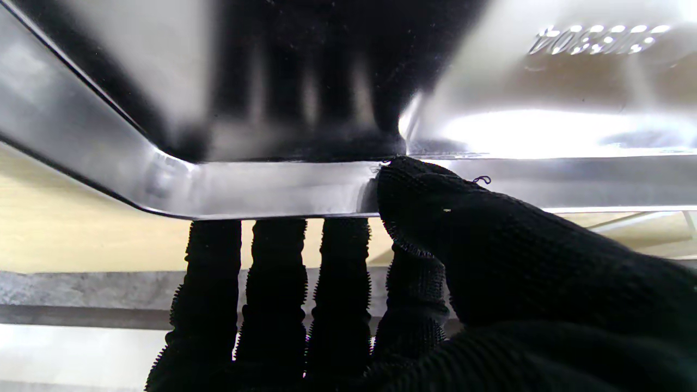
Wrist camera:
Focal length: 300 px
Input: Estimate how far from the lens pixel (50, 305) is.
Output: About 37.6 centimetres.
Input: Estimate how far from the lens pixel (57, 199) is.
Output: About 14.0 centimetres.
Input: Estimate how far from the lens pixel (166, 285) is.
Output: About 39.0 centimetres.
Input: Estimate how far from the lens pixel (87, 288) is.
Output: About 38.2 centimetres.
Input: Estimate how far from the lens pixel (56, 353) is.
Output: About 35.0 centimetres.
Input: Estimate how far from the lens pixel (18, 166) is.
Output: About 10.7 centimetres.
